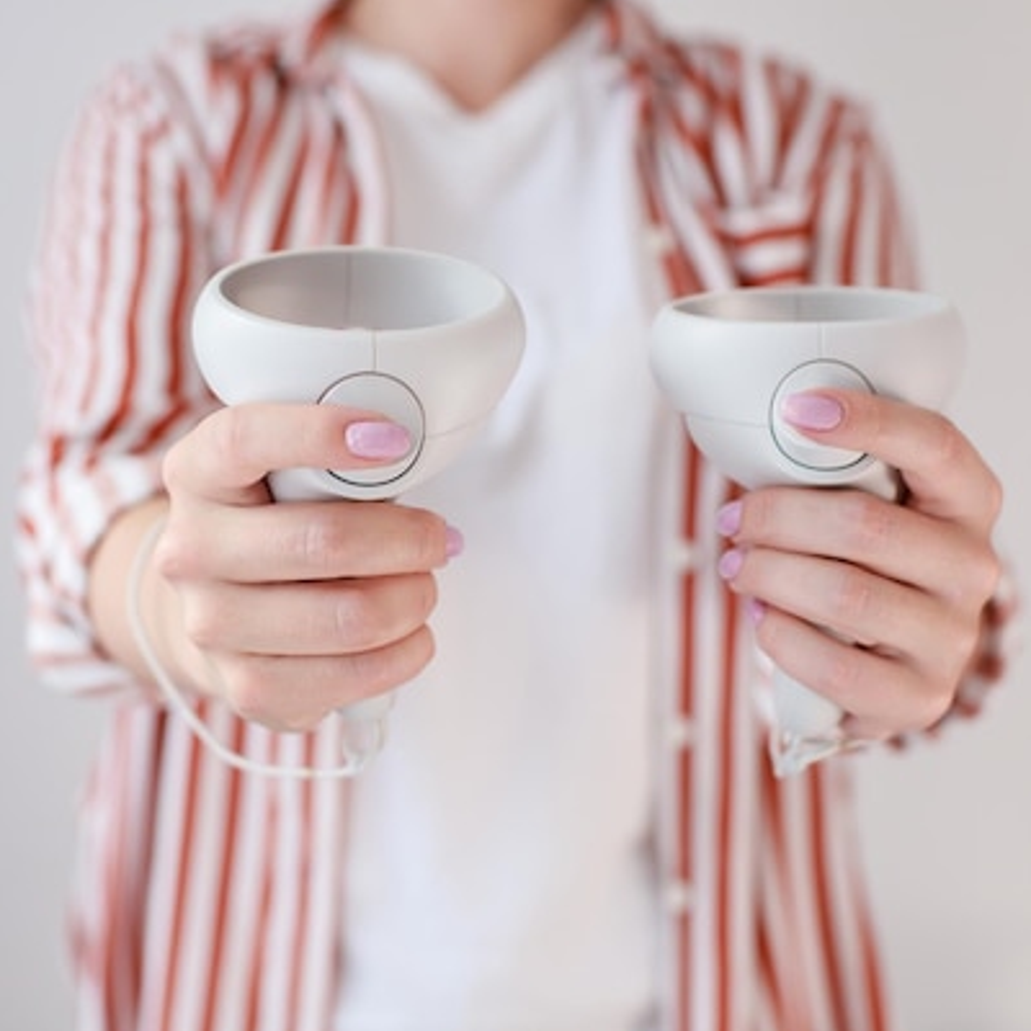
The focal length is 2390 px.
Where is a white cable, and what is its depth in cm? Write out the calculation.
Pixel: (189, 715)
Endpoints: (130, 601), (349, 777)
Span in the image = sqrt((349 - 130)^2 + (777 - 601)^2) = 281 px
True span: about 8.1 cm
Depth = focal length * true span / span in the image = 2390 * 8.1 / 281 = 68.9 cm
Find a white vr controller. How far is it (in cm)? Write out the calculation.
Pixel: (362, 362)
Endpoints: (336, 248), (377, 748)
Span in the image = sqrt((377 - 336)^2 + (748 - 248)^2) = 502 px
True span: about 12.5 cm
Depth = focal length * true span / span in the image = 2390 * 12.5 / 502 = 59.5 cm
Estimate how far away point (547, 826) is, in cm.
86.9
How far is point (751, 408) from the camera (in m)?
0.615
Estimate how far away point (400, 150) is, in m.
0.890
